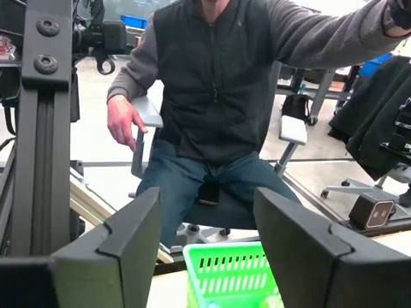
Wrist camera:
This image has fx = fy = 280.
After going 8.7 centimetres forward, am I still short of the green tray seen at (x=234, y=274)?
yes

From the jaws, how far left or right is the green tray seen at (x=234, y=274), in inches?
right by 1.6 inches

